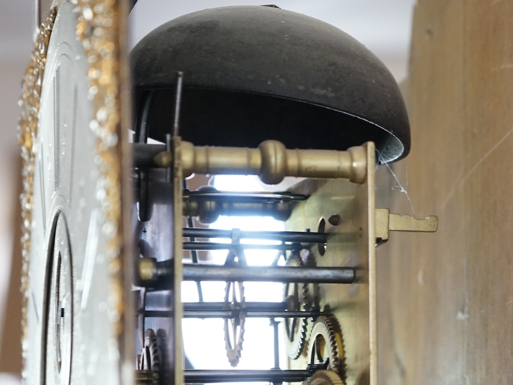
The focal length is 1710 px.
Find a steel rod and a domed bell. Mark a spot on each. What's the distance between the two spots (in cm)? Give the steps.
Steel rod: pixel (265, 275), depth ≈ 66.2 cm
Domed bell: pixel (265, 84), depth ≈ 68.6 cm
Gap across the image ≈ 7.8 cm
Depth gap = 68.6 - 66.2 = 2.4 cm
Total distance = √(gap across the image² + depth gap²) = √(7.8² + 2.4²) = 8.2 cm
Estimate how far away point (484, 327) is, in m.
0.78
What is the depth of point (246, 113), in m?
0.81
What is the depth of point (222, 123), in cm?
81.0
